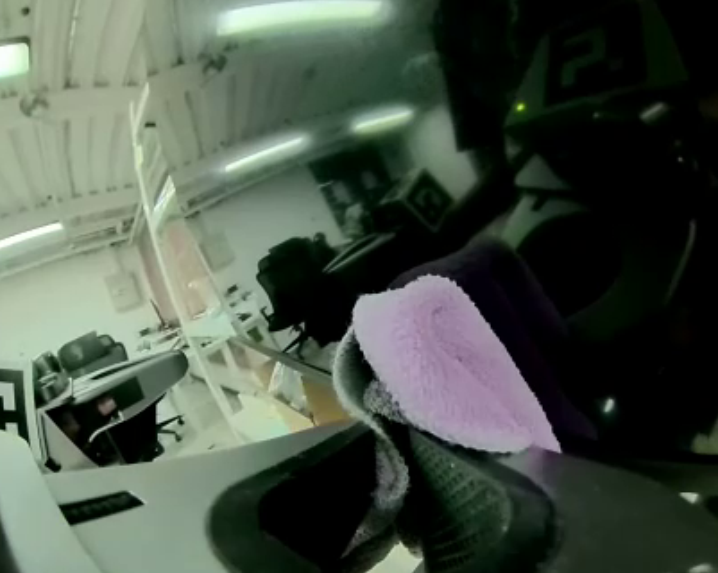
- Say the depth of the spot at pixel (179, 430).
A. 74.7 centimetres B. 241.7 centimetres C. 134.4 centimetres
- B
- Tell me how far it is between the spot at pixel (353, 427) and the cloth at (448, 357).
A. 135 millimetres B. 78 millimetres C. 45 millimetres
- C
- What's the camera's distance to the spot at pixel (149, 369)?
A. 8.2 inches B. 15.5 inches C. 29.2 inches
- A
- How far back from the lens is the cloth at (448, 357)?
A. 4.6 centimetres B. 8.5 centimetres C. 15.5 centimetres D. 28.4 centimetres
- B
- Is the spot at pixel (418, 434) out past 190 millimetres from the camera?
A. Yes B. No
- B
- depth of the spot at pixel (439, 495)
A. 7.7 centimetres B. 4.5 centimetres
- A
